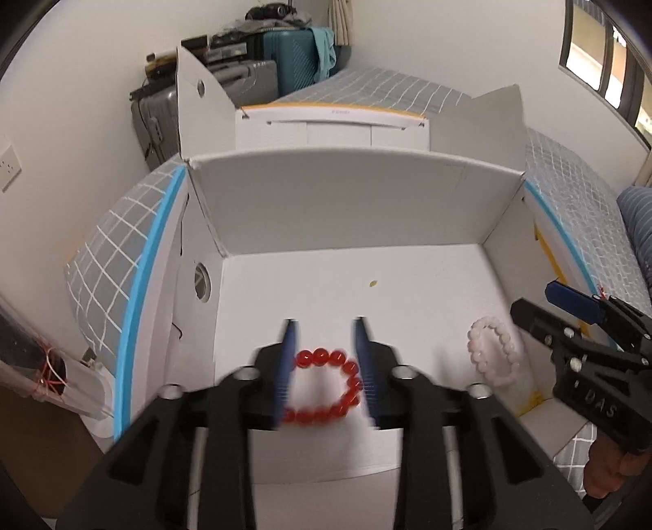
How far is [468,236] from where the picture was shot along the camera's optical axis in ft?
0.906

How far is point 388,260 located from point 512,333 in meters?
0.174

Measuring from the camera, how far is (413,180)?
203 millimetres

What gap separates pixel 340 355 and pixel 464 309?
0.143m

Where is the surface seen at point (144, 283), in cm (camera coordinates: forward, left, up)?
(10.6, 9.3, -0.8)

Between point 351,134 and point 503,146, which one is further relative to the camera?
point 351,134

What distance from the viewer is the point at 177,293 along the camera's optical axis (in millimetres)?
146

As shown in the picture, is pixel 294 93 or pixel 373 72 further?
pixel 373 72

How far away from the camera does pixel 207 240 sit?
0.698 feet

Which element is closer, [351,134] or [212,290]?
[212,290]

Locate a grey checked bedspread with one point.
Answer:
[106,253]

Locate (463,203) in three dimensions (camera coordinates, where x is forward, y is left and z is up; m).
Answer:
(0.230, -0.148, 0.068)

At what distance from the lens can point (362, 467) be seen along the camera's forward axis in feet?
0.494

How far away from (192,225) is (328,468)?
221mm

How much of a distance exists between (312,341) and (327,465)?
0.109m

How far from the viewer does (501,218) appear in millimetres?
248

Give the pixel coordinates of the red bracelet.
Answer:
[326, 385]

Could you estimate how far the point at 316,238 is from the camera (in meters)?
0.253

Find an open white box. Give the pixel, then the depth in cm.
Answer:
(346, 285), 24.5 cm

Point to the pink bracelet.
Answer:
[495, 353]

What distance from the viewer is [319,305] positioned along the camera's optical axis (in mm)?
232
